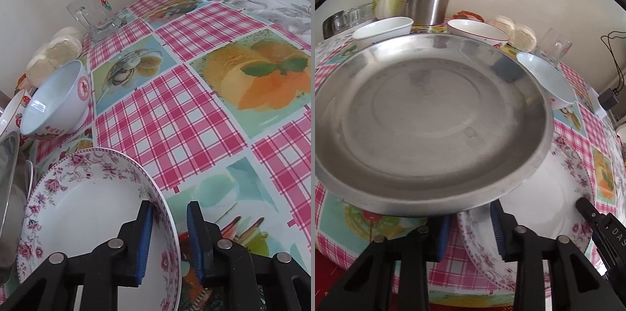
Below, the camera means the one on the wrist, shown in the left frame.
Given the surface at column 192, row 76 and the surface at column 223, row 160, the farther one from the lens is the surface at column 192, row 76.
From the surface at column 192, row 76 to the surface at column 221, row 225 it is 143 mm.
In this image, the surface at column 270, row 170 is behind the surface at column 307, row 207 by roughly 22 mm.
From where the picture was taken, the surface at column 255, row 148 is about 126 mm away.
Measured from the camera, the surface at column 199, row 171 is 138 mm away.
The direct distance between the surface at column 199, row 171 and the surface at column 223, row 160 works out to 19 mm.
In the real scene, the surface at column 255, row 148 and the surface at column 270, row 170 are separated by 20 mm, point to point.
